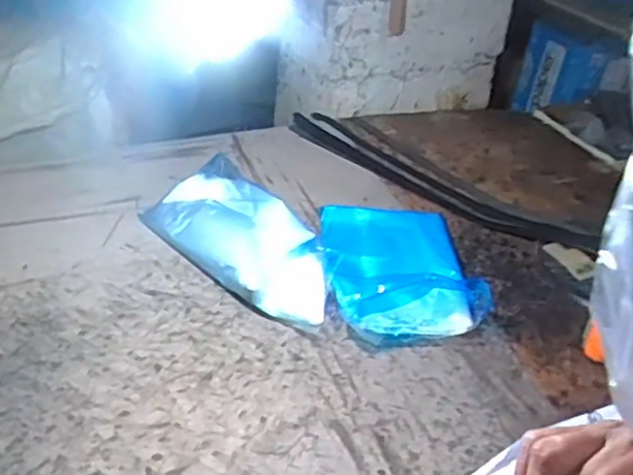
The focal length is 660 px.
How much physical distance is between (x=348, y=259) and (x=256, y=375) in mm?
274

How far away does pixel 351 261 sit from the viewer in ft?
3.577

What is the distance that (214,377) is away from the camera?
0.906 m

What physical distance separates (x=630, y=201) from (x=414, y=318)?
78.9 cm

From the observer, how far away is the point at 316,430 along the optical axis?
0.840 m

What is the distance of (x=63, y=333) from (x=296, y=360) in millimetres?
342

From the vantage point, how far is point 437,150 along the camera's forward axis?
4.932ft

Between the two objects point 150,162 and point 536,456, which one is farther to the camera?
point 150,162

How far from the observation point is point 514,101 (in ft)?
6.147

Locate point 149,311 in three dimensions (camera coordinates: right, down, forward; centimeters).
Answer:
(-25.4, 11.2, 100.6)

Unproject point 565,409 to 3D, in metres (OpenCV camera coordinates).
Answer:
(0.336, 0.232, 0.893)

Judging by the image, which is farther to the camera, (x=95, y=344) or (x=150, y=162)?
(x=150, y=162)

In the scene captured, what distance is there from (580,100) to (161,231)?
1.195m

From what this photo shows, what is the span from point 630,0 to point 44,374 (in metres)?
1.518

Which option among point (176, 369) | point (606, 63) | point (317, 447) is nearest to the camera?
point (317, 447)

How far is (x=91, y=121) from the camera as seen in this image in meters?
1.496

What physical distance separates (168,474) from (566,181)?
3.367 ft

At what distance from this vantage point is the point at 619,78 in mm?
1666

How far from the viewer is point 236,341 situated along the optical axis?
3.168 ft

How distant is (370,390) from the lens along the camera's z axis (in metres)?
0.904

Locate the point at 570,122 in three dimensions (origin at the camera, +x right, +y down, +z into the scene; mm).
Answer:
(627, -284, 1632)

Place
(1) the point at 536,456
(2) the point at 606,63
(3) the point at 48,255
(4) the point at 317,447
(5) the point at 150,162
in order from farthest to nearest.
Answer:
1. (2) the point at 606,63
2. (5) the point at 150,162
3. (3) the point at 48,255
4. (4) the point at 317,447
5. (1) the point at 536,456
